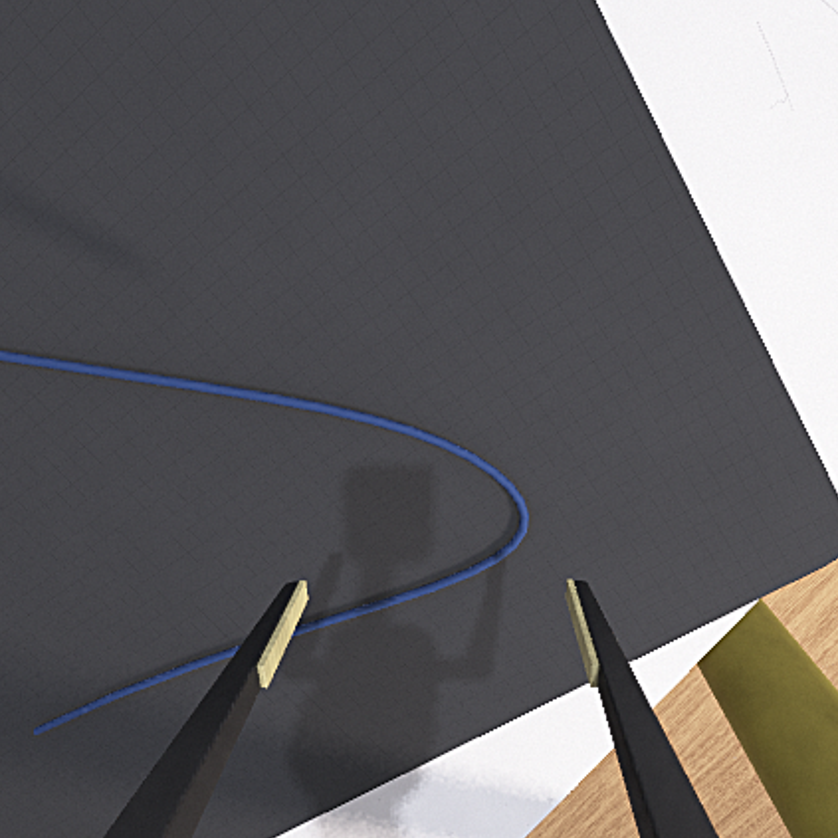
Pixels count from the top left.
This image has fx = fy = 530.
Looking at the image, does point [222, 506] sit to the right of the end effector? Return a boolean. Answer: False
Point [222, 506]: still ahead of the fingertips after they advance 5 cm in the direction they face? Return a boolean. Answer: True
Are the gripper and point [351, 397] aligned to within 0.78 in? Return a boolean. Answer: False
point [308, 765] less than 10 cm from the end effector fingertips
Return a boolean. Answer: False
